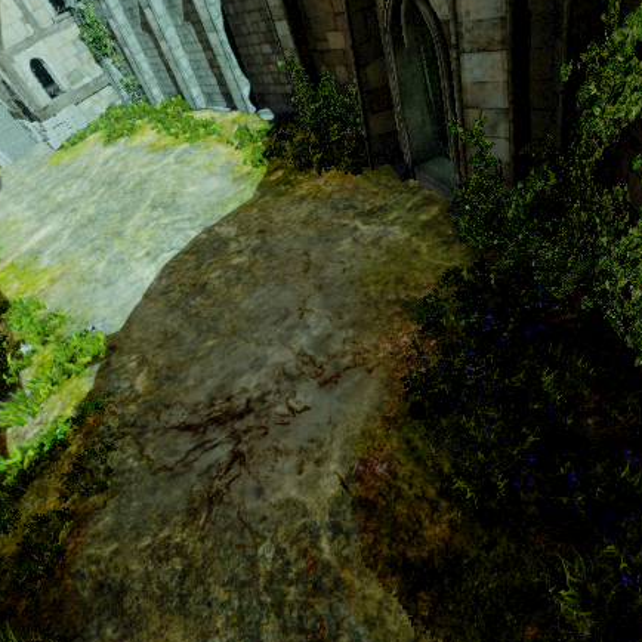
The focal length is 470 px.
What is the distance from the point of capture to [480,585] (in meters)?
5.10

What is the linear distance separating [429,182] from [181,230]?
6319 millimetres

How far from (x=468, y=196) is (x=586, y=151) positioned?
188 centimetres

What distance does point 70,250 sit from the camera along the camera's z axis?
13219mm

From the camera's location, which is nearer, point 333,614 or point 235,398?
point 333,614

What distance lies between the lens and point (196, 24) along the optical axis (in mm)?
15876

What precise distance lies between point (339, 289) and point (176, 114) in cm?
1357

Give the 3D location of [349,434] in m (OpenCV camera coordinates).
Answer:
(0.39, 1.54, 6.75)

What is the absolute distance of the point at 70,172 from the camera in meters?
19.8

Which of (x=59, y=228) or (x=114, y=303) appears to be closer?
(x=114, y=303)

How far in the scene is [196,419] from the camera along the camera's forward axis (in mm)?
7912

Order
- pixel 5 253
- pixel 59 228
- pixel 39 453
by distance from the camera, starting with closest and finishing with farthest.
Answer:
pixel 39 453 < pixel 59 228 < pixel 5 253

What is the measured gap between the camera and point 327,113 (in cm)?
1360

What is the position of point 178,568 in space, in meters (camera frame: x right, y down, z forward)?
(-1.84, 3.15, 6.30)

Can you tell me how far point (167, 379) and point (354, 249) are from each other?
4408 mm

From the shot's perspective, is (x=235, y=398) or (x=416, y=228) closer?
(x=235, y=398)

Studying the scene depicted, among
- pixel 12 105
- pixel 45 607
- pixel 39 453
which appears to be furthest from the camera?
pixel 12 105

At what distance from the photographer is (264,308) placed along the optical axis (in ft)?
30.2

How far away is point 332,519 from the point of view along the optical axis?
238 inches

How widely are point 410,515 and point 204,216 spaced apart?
9.56m

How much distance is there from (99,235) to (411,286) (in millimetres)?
9507

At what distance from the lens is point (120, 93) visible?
75.9 ft

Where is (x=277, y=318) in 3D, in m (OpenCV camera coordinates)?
(-0.83, -0.08, 8.88)
